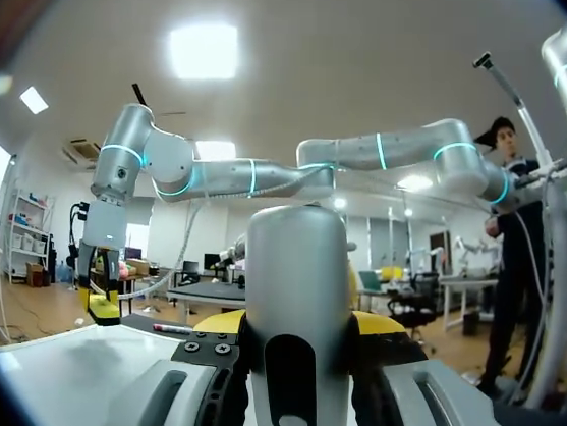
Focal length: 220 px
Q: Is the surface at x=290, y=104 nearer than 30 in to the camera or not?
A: no
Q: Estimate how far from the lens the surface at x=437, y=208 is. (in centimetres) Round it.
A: about 497 cm
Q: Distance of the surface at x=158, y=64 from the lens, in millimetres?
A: about 1477 mm
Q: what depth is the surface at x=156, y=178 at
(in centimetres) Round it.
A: about 37 cm
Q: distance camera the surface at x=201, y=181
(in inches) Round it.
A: about 18 in
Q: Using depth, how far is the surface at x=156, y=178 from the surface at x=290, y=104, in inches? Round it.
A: about 86 in
